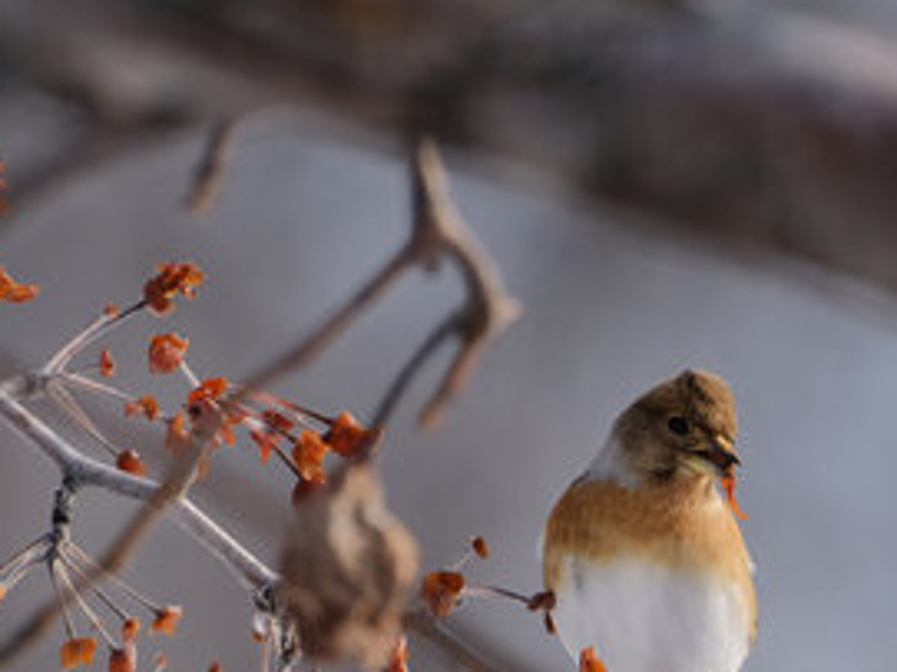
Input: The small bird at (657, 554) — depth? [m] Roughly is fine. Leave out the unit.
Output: 0.80
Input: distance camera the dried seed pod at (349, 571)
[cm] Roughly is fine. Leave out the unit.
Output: 60
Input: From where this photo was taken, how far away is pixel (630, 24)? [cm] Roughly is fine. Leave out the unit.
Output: 71
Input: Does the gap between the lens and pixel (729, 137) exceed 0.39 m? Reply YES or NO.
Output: YES
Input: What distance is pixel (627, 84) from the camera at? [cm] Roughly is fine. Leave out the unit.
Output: 71
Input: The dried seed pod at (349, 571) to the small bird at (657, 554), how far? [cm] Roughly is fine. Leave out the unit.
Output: 22
